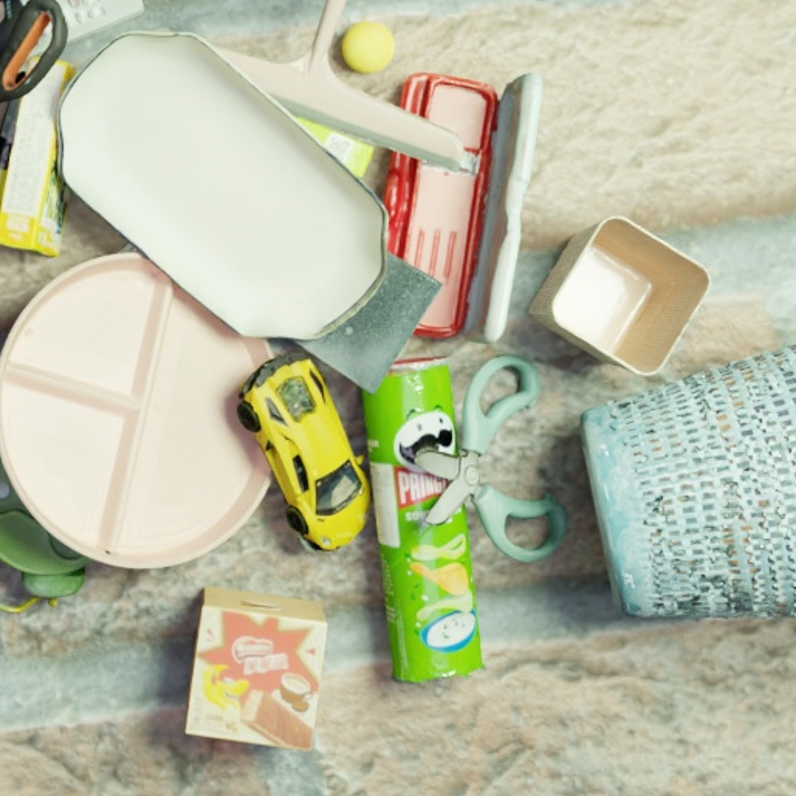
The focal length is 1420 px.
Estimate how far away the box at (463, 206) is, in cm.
105.8
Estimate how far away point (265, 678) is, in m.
1.01
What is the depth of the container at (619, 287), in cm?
104.8
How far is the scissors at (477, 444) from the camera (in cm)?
105.7
